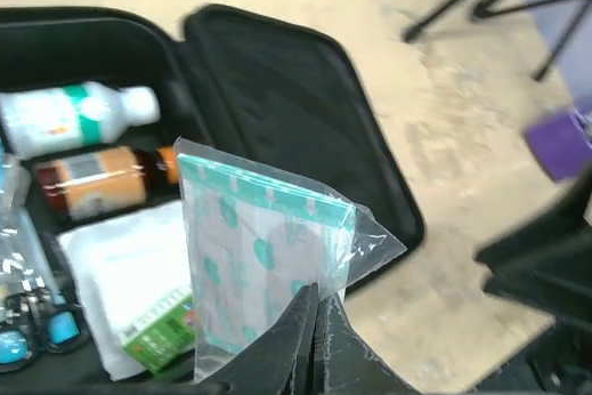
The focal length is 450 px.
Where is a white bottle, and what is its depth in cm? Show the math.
Location: (46, 121)
Opposite edges: (74, 86), (82, 145)
Size in the image = sqrt((82 - 74)^2 + (145 - 86)^2) = 60 px
Real size ≈ 4.1 cm
Depth = focal length * real size / size in the image = 450 * 4.1 / 60 = 30.7 cm
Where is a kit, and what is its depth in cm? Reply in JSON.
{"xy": [261, 89], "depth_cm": 35.0}
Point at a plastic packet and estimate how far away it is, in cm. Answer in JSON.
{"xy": [272, 232], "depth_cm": 14.2}
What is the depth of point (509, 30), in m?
0.701
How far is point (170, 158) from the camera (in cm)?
34.1
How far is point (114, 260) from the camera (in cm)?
30.2
